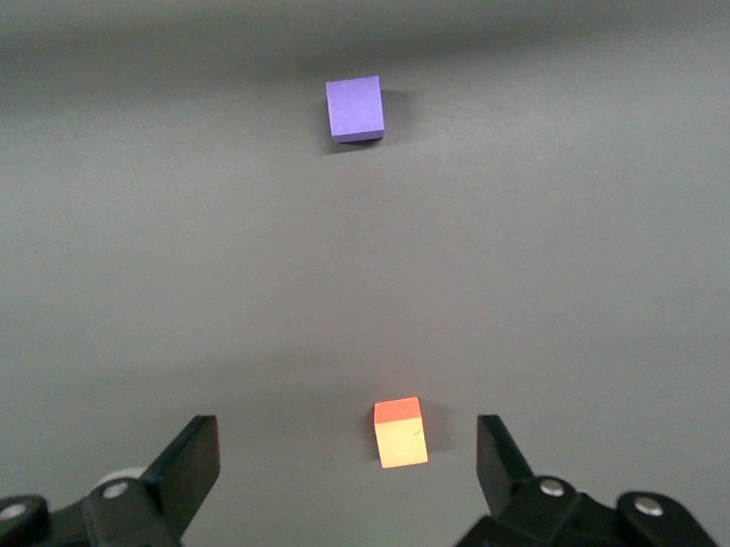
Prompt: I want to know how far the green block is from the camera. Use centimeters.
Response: not found

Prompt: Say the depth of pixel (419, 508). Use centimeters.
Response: 64.7 cm

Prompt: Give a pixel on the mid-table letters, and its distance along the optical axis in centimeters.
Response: not in frame

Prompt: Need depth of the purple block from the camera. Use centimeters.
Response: 51.2 cm

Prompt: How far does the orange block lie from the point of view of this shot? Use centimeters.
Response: 57.0 cm

